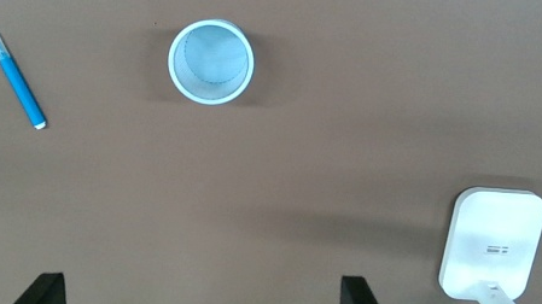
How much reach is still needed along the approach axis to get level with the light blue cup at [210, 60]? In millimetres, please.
430
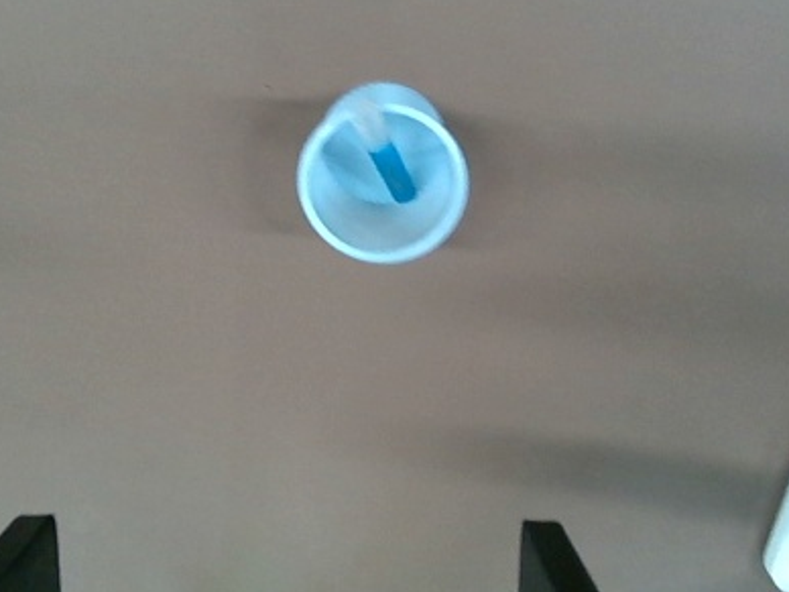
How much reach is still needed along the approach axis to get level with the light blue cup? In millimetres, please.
348
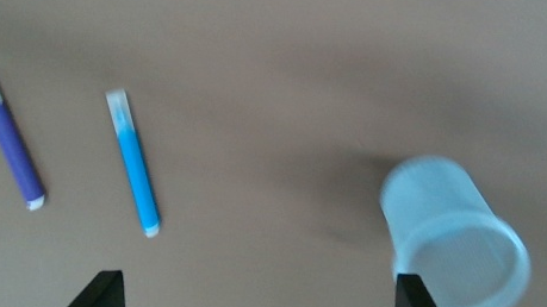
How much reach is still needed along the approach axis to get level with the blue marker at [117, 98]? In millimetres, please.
225
